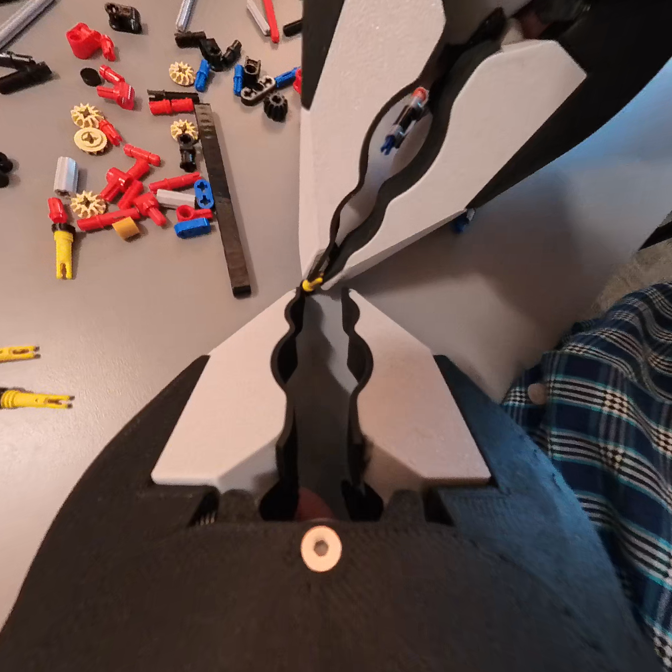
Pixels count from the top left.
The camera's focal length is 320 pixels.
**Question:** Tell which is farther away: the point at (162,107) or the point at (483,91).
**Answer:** point at (162,107)

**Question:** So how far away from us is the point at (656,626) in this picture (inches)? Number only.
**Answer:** 3.6

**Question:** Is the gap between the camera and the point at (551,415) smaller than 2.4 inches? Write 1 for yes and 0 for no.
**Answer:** 0

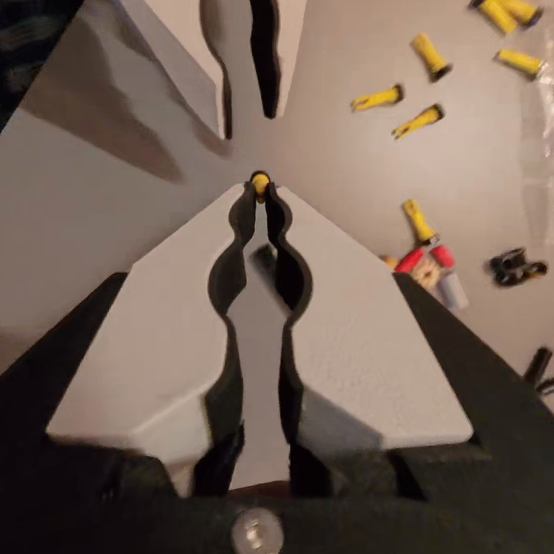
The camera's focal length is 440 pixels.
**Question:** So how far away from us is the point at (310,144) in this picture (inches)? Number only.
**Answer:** 7.8

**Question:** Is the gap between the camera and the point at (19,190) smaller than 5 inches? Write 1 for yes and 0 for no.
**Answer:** 0

